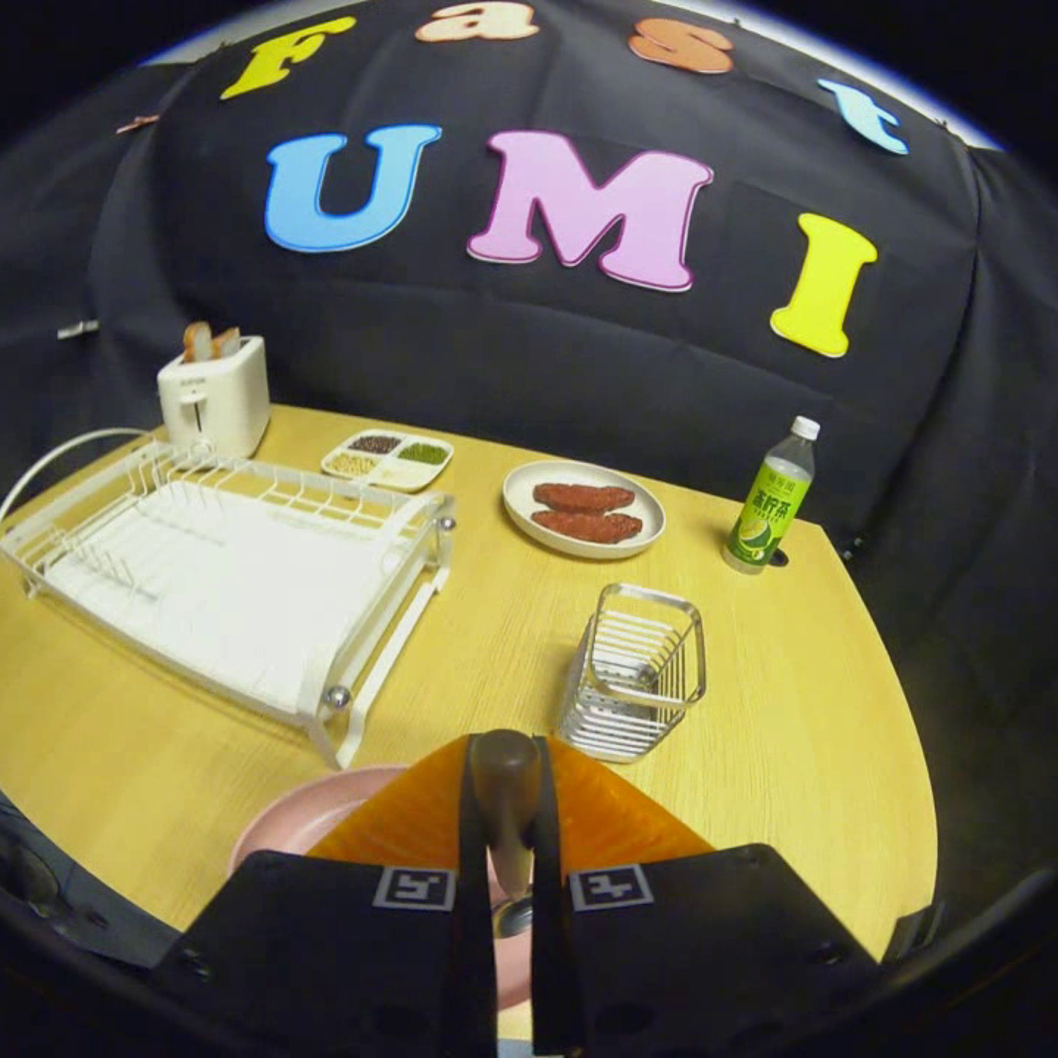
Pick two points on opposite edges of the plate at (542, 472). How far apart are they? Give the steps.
Actual size ≈ 19.3 cm
Edge pixels: (502, 496), (663, 523)
Size in pixels = √((663 - 502)² + (523 - 496)²) = 163 px
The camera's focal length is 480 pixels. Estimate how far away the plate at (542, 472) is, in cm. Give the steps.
Distance = focal length · actual size / size in pixels = 480 · 19.3 / 163 = 56.8 cm
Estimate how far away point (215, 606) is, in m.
0.349
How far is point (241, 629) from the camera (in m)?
0.334
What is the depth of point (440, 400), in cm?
73.3
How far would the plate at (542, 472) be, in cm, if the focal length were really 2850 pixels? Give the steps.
Distance = focal length · actual size / size in pixels = 2850 · 19.3 / 163 = 337.5 cm
